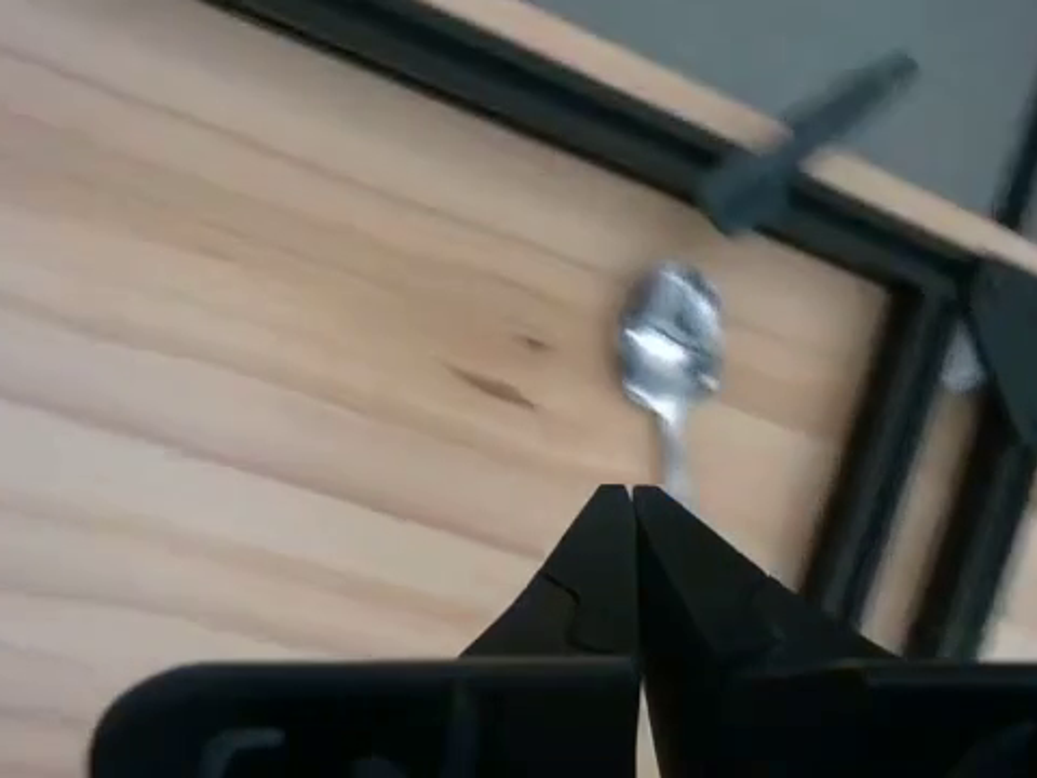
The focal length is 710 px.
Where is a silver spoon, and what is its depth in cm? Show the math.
Pixel: (672, 316)
Opposite edges: (622, 378), (717, 390)
Apparent size = sqrt((717 - 622)**2 + (390 - 378)**2) = 96 px
Physical size ~ 3.6 cm
Depth = focal length * physical size / apparent size = 710 * 3.6 / 96 = 26.6 cm
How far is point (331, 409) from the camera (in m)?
0.231
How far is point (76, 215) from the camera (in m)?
0.212
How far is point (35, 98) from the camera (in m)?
0.209
